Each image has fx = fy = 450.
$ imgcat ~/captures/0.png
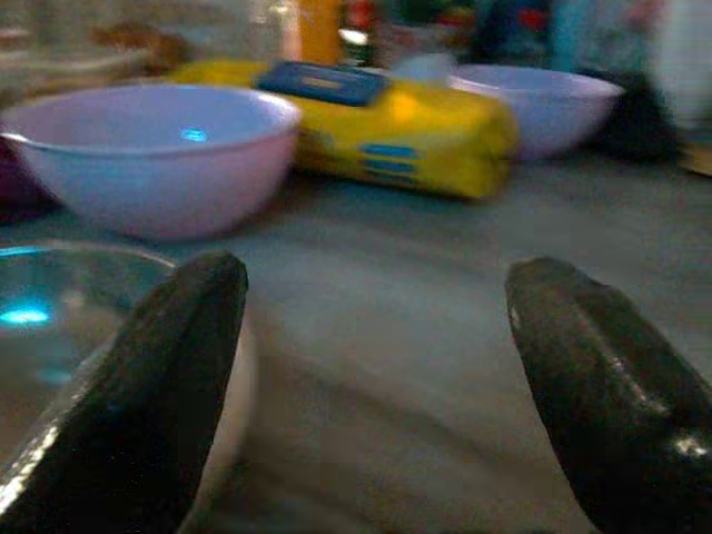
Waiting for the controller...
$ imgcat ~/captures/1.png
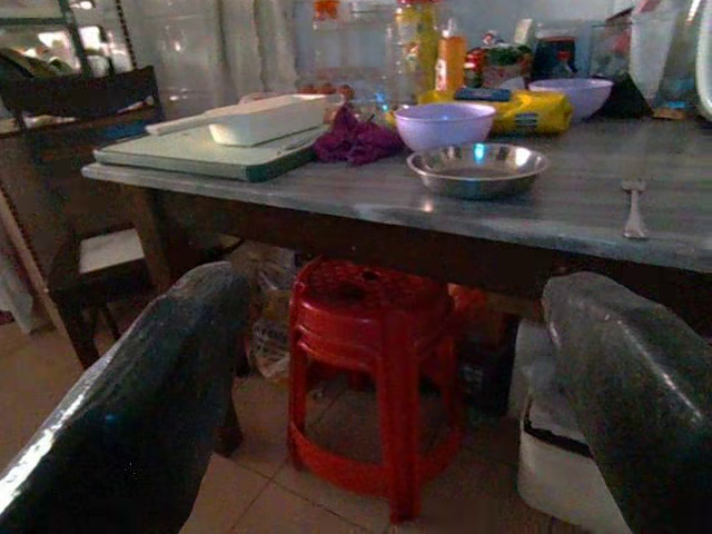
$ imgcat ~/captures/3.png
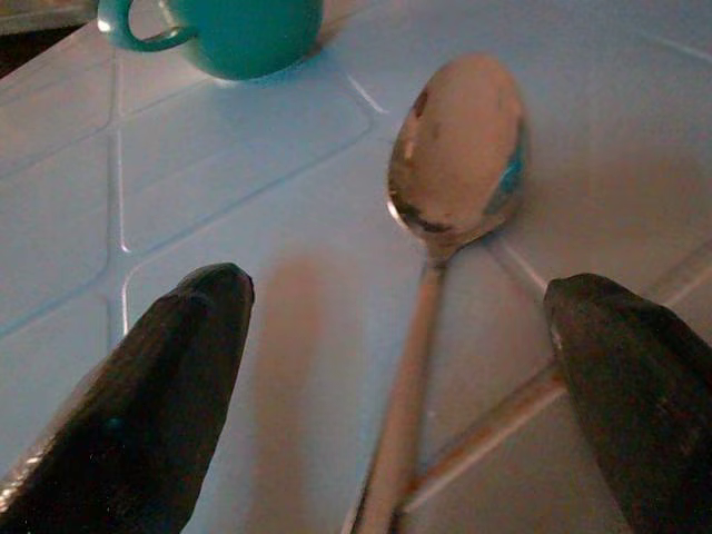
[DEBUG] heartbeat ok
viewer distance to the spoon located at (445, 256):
0.117 meters
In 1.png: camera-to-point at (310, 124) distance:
0.790 meters
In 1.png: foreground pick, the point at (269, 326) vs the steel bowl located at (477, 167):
The steel bowl located at (477, 167)
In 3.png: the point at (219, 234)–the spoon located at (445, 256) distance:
0.076 meters
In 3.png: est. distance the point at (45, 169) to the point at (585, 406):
0.235 meters
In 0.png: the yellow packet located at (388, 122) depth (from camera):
0.278 meters
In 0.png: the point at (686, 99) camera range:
0.410 meters
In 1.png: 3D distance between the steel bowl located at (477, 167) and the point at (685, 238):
0.251 meters
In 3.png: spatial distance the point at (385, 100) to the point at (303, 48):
0.054 meters
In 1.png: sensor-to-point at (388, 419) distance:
0.812 meters
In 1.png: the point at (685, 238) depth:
0.371 meters
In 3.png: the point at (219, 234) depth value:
0.150 meters
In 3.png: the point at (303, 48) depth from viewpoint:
0.212 meters
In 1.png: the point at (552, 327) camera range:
0.096 meters
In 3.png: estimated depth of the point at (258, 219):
0.152 meters
